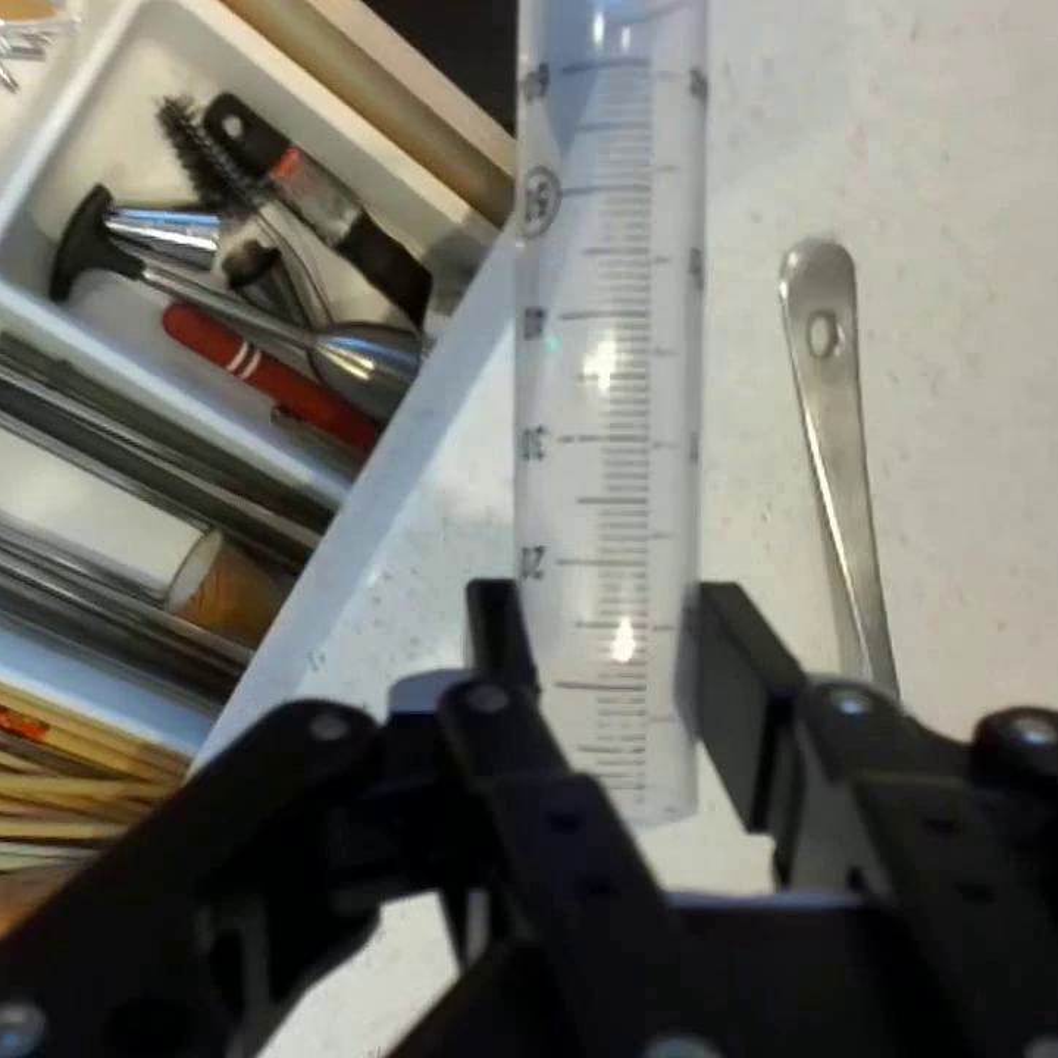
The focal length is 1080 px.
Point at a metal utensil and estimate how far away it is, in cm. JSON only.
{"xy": [819, 266], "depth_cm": 36.1}
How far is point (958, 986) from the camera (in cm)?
7.5
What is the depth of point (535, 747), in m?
0.114
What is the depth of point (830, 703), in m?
0.125
